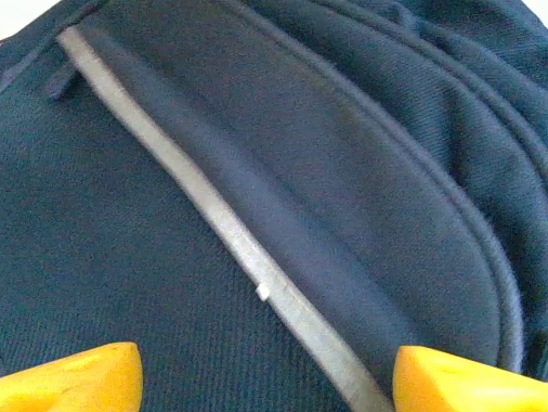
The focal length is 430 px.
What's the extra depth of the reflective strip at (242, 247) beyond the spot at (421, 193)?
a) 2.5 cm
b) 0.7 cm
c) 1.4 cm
a

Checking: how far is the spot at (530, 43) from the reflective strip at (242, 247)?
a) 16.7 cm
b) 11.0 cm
b

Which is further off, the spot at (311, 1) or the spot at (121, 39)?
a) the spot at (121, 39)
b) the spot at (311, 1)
a

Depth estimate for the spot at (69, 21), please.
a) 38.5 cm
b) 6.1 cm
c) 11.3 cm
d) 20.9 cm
d

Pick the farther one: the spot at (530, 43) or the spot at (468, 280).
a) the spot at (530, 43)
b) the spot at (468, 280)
a

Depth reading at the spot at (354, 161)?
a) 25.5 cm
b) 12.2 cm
b

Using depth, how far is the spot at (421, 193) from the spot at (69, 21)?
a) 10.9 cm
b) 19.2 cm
b

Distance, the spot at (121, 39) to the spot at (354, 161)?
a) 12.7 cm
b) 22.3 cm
a

